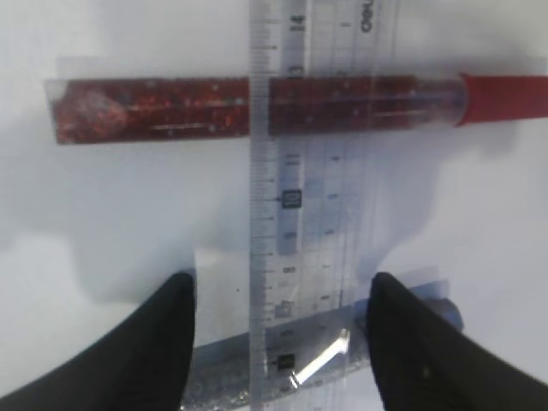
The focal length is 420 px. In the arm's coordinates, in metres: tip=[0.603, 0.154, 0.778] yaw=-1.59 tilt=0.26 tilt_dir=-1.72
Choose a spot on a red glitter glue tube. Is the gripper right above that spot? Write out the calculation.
Red glitter glue tube: at (172, 106)
Spot straight below the gripper: (275, 286)
Offset right in the image ≈ -0.025 m
Offset up in the image ≈ 0.057 m
Image right, in the arm's axes = (cos(yaw), sin(yaw)) = (cos(-1.59), sin(-1.59)) = (-0.019, -1.000)
Image up, in the arm's axes = (-sin(yaw), cos(yaw)) = (1.000, -0.019)
Move = offset right * image right + offset up * image up = -0.025 * (-0.019, -1.000) + 0.057 * (1.000, -0.019) = (0.057, 0.024) m
New position = tip + move = (0.603, 0.154) + (0.057, 0.024) = (0.660, 0.178) m
Length of the move = sqrt(0.057^2 + 0.024^2) = 0.062 m
Lined up (within 0.02 m)? 0.062 >= 0.02, so no
